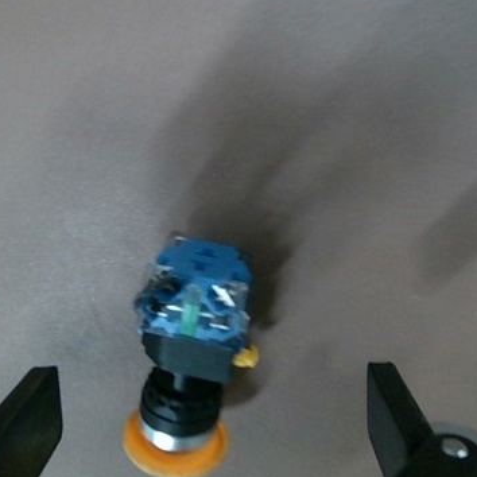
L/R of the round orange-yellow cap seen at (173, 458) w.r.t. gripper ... Left
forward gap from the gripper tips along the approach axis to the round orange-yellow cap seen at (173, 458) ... 1.1 cm
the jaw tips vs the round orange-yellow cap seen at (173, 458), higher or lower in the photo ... Higher
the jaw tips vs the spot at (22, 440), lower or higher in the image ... Higher
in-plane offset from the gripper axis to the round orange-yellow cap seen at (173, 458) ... Left: 1.5 cm / down: 3.6 cm
